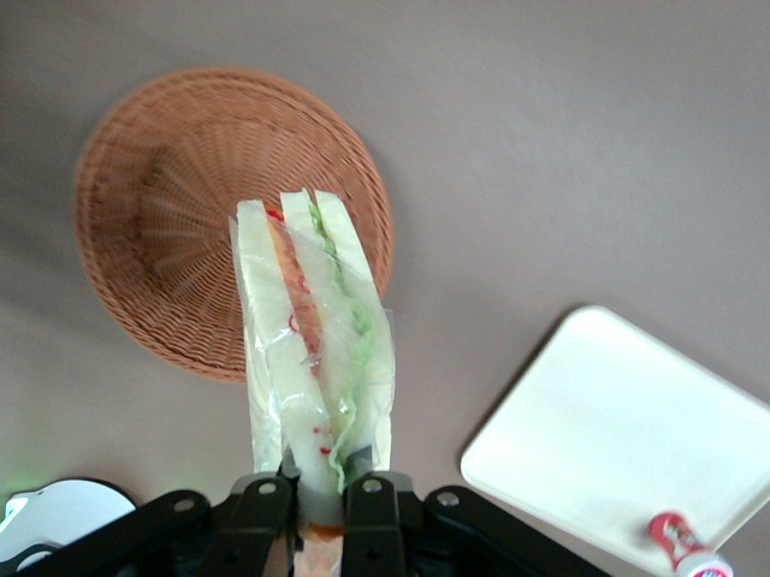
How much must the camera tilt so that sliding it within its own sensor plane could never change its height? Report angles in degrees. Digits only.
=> 18
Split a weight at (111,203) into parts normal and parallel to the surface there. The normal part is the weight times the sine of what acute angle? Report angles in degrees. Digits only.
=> 29
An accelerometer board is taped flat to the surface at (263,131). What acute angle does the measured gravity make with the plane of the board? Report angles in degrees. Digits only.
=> 86
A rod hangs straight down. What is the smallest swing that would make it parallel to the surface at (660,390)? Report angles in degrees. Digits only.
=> 90
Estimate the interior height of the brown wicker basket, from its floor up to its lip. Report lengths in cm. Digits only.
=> 4
